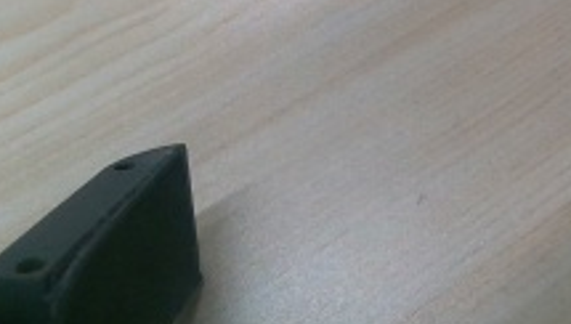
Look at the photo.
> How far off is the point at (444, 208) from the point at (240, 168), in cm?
Roughly 4.0 centimetres.
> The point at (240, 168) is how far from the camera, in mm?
Depth: 115 millimetres.
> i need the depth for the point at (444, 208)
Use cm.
10.5 centimetres or so.
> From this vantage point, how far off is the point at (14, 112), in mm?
It's roughly 127 millimetres from the lens.
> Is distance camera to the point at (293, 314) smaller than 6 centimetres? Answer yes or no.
no
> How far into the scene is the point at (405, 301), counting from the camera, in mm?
It's roughly 99 millimetres from the lens.
